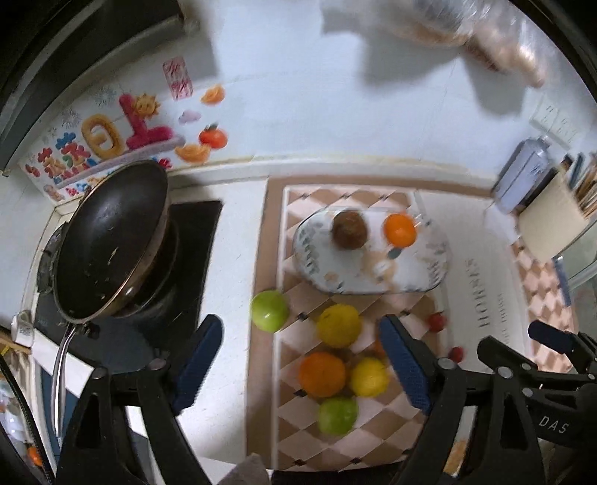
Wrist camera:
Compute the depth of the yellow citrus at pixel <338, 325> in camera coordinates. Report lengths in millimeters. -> About 280 millimeters.
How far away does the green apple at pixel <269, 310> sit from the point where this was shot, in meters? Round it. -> About 0.30 meters.
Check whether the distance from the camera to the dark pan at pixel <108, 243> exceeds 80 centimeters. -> No.
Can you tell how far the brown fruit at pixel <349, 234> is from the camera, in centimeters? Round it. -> About 34 centimeters.
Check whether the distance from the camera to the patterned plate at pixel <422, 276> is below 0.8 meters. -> Yes.
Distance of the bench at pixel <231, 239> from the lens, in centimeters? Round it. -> About 41 centimeters.
